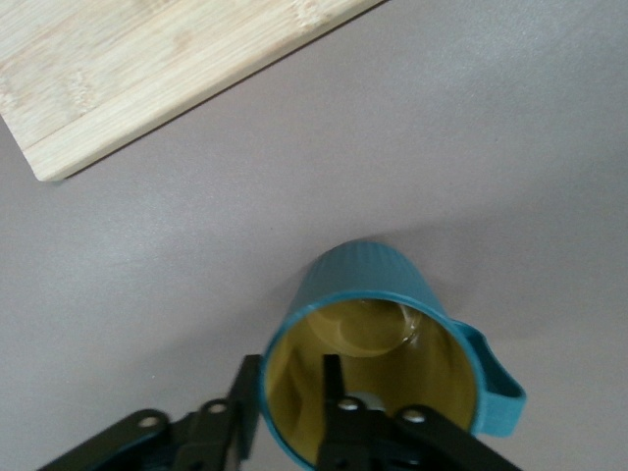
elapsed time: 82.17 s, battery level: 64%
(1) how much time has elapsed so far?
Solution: 82.17 s
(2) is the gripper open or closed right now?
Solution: the gripper is open.
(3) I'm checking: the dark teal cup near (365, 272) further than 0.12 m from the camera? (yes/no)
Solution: Yes
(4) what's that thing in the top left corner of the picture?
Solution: it's a light wooden board.
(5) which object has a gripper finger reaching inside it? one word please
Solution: mug
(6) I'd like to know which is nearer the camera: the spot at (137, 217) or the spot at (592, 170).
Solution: The spot at (592, 170) sits closer.
